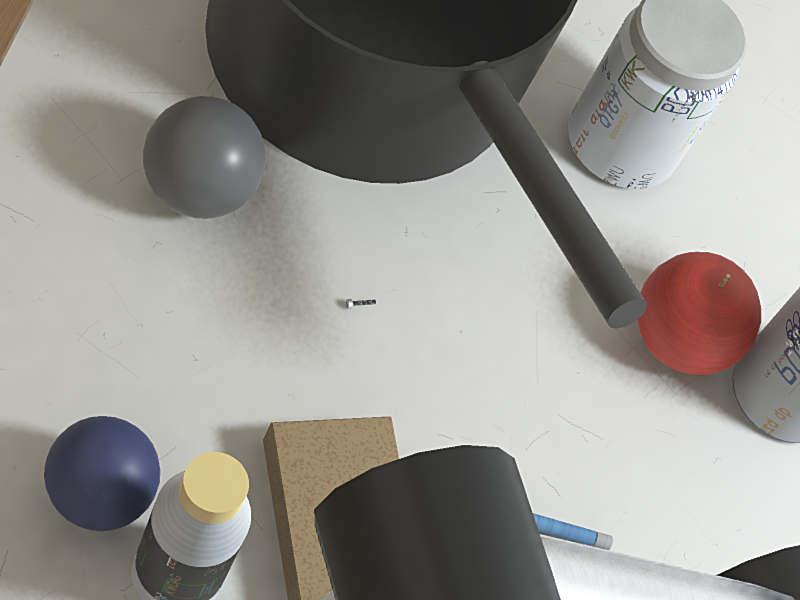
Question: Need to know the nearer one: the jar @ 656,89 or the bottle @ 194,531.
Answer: the bottle

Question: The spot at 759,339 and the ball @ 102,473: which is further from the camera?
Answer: the spot at 759,339

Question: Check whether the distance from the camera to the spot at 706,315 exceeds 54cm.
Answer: yep

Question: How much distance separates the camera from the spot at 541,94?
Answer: 118.8cm

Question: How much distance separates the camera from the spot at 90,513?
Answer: 93.8cm

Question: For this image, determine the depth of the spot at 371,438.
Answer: 101.5cm

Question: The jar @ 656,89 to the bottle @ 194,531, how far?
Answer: 38.0cm

